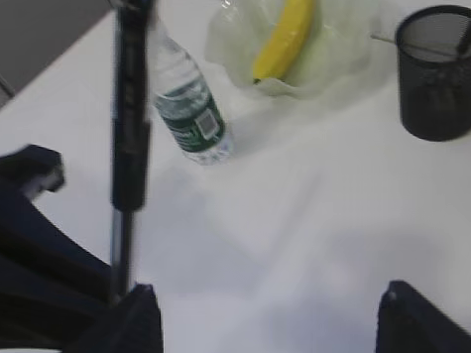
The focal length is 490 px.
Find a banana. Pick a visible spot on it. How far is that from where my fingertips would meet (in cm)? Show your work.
Where the fingertips would meet: at (265, 296), depth ≈ 12.1 cm
Banana: at (289, 26), depth ≈ 62.3 cm
Forward = object depth - fingertip depth = 62.3 - 12.1 = 50.2 cm
Right of the fingertips ≈ 2.5 cm
Down from the fingertips ≈ -23.9 cm
Total distance = √(forward² + right² + down²) = √(50.2² + 2.5² + (-23.9)²) = 55.7 cm
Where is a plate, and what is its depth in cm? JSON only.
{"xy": [348, 45], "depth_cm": 61.9}
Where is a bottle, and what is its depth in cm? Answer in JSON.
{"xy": [190, 114], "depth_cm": 50.5}
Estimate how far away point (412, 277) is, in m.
0.431
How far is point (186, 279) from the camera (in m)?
0.489
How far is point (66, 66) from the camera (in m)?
0.764
